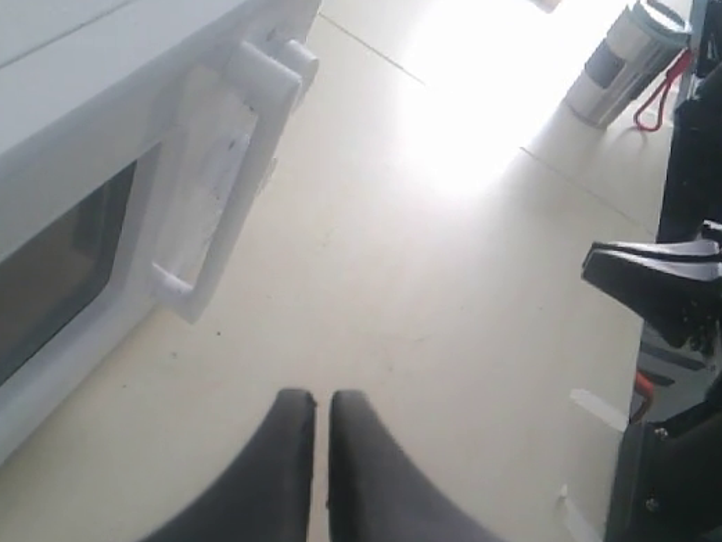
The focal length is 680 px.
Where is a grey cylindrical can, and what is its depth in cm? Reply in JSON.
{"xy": [643, 42], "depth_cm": 79.9}
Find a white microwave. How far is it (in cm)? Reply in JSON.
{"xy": [85, 143], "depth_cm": 24.6}
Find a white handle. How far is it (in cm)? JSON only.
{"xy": [268, 85], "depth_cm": 31.6}
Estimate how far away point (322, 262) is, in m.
0.57
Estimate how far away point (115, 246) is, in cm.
38.5
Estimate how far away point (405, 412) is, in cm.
51.2
